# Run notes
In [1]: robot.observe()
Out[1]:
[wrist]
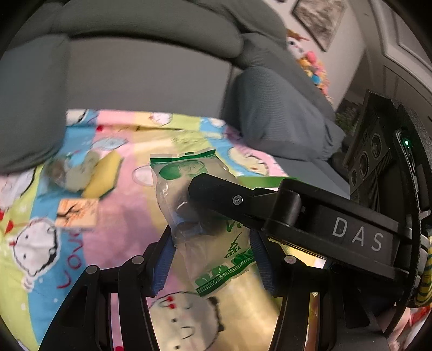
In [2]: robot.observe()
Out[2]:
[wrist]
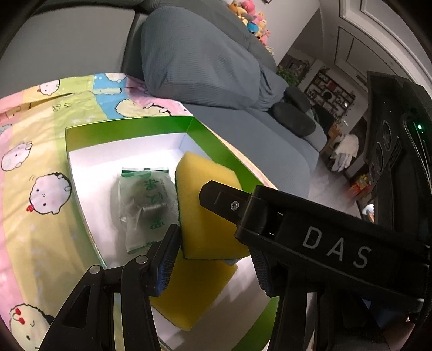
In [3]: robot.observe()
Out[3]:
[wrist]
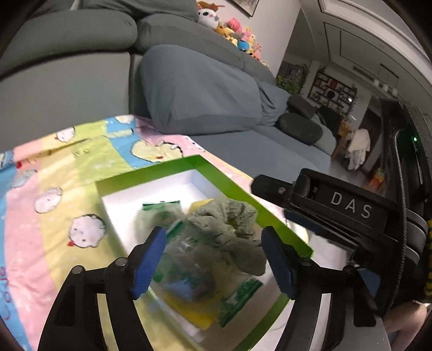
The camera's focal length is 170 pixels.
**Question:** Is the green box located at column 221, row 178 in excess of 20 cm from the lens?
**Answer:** yep

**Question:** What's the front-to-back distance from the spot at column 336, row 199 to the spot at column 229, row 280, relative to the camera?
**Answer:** 8.3 cm

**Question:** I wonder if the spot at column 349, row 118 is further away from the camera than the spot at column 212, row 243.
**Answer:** yep

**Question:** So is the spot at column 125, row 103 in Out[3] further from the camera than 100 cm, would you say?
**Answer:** nope

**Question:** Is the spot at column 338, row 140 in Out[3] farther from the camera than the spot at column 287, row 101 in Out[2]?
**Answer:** yep

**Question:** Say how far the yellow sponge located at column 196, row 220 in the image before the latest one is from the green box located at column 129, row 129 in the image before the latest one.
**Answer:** 16.0 cm

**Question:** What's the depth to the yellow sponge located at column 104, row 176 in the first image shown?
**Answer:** 21.4 cm

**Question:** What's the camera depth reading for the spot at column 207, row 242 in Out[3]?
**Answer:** 15.7 cm

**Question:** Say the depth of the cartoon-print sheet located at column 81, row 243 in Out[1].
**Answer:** 16.9 cm

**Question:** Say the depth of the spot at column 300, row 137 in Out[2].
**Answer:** 112.7 cm

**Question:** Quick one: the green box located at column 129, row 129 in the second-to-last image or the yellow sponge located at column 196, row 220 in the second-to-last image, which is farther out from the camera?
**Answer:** the green box

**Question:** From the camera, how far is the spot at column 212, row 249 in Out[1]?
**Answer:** 11.7 cm

